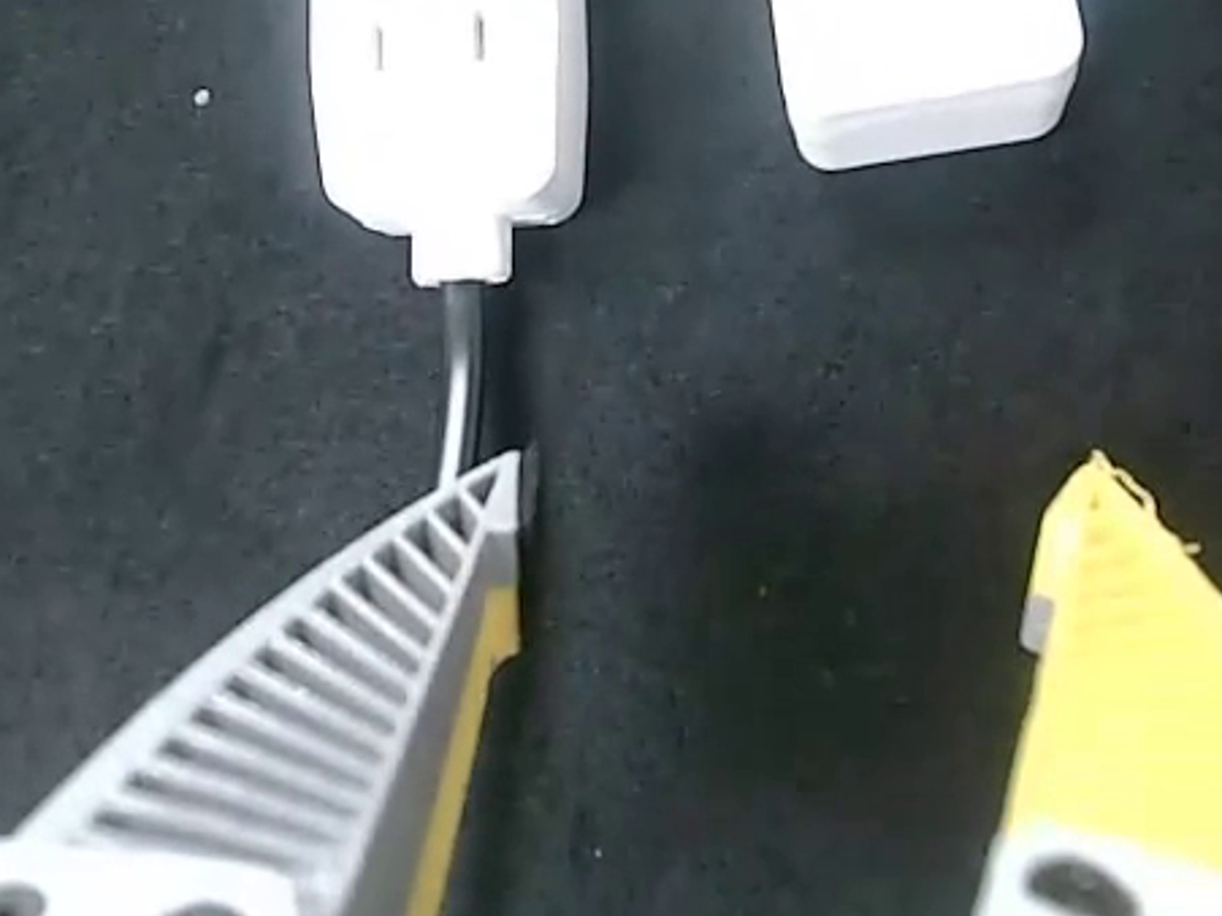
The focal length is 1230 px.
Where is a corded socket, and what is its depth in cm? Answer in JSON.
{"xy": [445, 17], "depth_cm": 13.7}
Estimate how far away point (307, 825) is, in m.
0.082
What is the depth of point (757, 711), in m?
0.139
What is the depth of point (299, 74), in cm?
16.2
